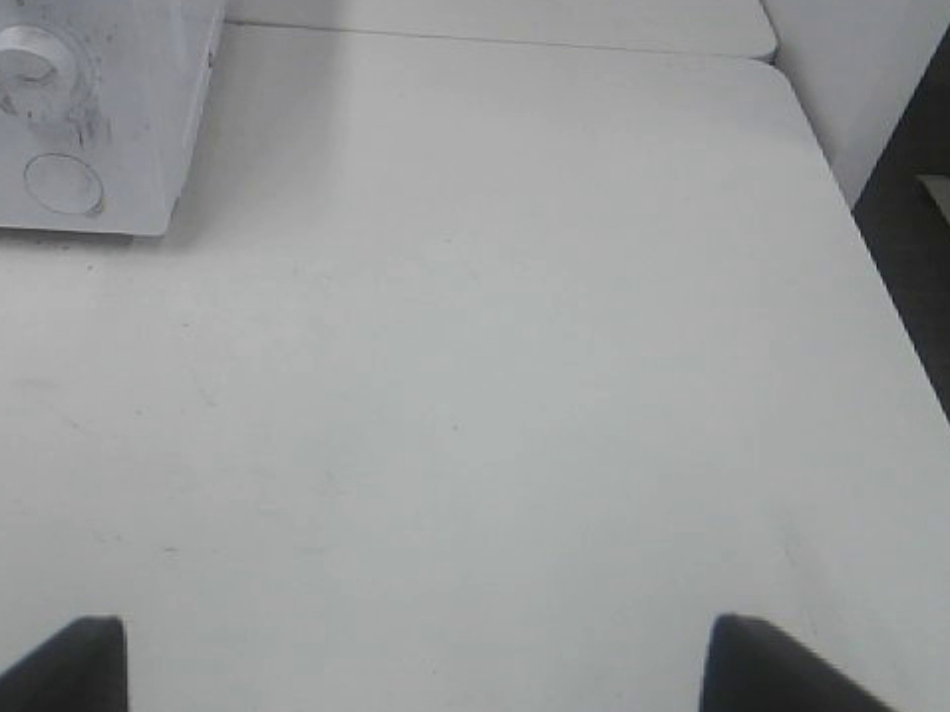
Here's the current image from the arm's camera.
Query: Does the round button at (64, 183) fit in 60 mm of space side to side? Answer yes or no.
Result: Yes
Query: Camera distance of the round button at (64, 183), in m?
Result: 0.482
